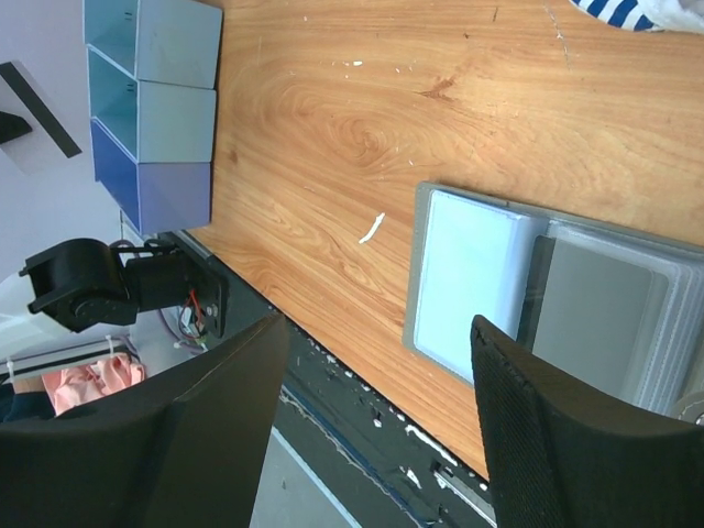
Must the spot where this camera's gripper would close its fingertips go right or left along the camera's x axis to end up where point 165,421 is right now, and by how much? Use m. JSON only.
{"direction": "left", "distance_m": 0.035}

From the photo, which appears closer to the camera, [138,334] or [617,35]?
[617,35]

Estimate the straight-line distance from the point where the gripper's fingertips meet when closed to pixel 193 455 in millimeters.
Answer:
76

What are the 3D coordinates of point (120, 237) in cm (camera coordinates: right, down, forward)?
(-38.5, -4.5, 82.3)

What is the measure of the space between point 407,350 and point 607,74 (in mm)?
192

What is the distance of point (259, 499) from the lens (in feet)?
1.725

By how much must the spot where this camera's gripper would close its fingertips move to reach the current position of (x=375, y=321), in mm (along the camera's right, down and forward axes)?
(10, 21, 177)

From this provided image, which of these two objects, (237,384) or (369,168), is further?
(369,168)

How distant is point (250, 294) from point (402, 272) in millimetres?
223

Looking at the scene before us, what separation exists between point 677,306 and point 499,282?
7.7cm

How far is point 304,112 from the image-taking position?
35.8cm

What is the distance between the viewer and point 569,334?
193 millimetres

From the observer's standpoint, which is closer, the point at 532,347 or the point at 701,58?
the point at 701,58

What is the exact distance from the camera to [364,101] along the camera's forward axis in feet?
0.989

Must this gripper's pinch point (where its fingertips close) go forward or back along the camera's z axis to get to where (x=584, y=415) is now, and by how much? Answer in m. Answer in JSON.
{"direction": "back", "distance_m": 0.082}

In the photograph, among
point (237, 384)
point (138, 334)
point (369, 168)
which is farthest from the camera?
point (138, 334)

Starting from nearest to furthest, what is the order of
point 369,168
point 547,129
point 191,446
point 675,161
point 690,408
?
point 191,446 < point 690,408 < point 675,161 < point 547,129 < point 369,168

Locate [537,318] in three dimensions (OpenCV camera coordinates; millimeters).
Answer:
(83, 24, 206)

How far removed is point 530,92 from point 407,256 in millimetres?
120

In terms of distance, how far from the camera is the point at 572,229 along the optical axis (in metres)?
0.191

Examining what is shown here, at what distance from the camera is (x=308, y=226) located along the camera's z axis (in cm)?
37.5

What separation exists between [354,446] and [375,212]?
18.5 centimetres

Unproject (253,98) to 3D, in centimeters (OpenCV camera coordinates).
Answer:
(-8.4, -14.3, 41.5)

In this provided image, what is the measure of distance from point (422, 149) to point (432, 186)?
3.0cm

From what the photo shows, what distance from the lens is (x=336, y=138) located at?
13.02 inches

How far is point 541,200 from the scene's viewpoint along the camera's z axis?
21.3 centimetres

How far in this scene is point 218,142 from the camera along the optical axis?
1.590 ft
